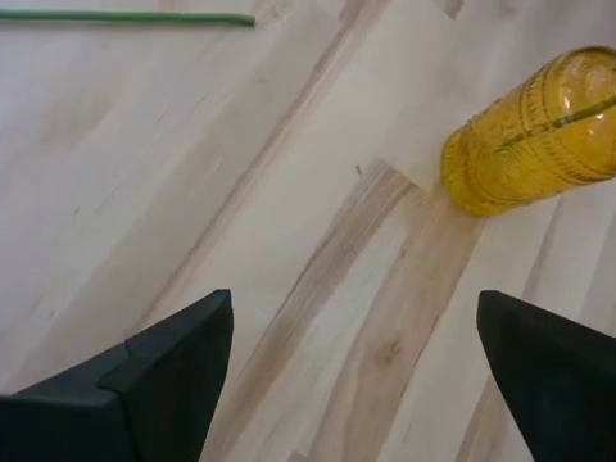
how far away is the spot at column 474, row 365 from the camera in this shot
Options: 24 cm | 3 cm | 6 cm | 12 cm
24 cm

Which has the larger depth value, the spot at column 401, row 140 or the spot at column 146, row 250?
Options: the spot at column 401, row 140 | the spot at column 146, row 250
the spot at column 401, row 140

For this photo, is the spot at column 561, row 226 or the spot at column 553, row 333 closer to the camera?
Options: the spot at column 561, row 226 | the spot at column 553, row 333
the spot at column 553, row 333

